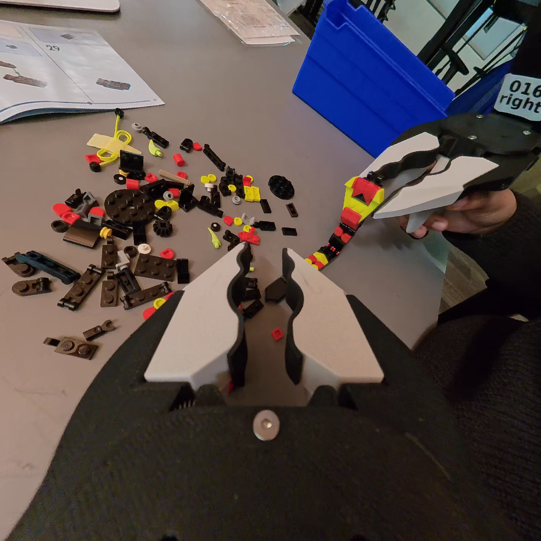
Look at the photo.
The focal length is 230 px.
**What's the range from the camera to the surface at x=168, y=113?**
About 228 mm.

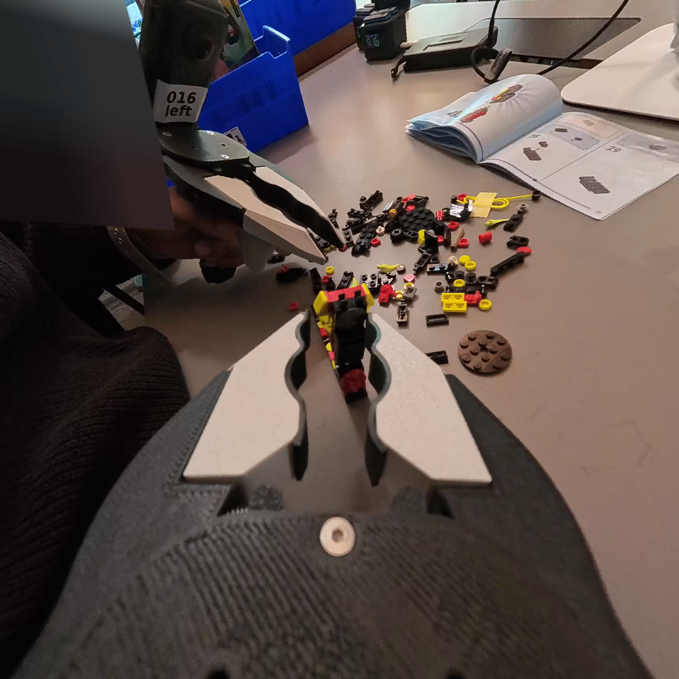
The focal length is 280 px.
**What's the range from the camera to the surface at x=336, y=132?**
About 440 mm.

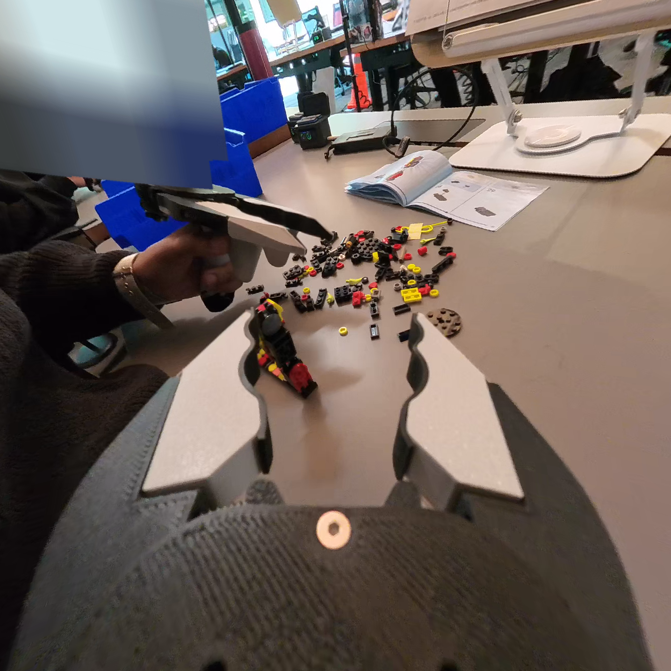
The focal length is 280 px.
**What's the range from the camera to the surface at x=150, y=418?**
About 76 mm.

